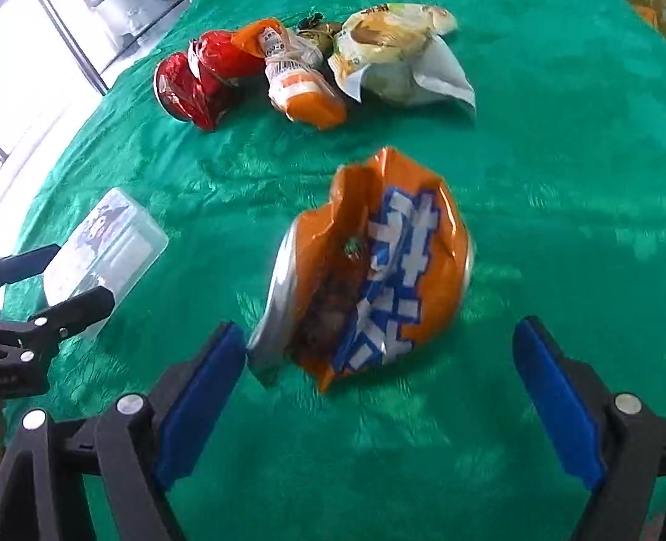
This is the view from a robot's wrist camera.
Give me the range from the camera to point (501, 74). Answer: 21.0 centimetres
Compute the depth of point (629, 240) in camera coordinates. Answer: 13.0 centimetres
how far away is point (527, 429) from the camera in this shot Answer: 11.6 centimetres
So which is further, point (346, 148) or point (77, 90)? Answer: Point (77, 90)
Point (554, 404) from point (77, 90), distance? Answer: 340.1 centimetres
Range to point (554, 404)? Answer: 8.1 centimetres
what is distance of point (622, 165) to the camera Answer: 14.7 centimetres
